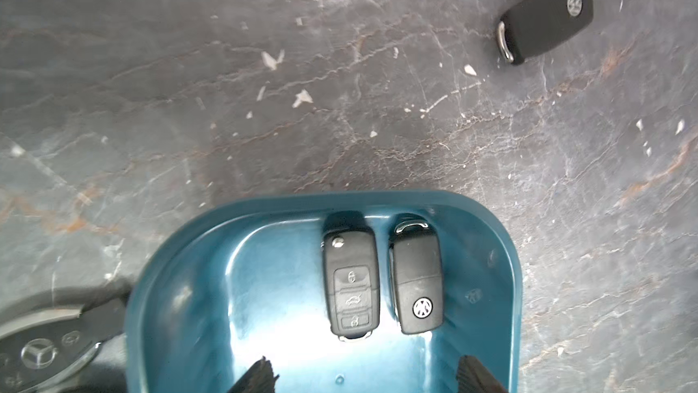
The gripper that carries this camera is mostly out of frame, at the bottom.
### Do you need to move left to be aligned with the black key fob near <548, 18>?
Nope

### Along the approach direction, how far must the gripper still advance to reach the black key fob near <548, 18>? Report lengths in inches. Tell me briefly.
Approx. 5.7 in.

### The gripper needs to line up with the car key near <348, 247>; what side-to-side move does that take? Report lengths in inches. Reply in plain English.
0.4 in left to line up with the car key near <348, 247>.

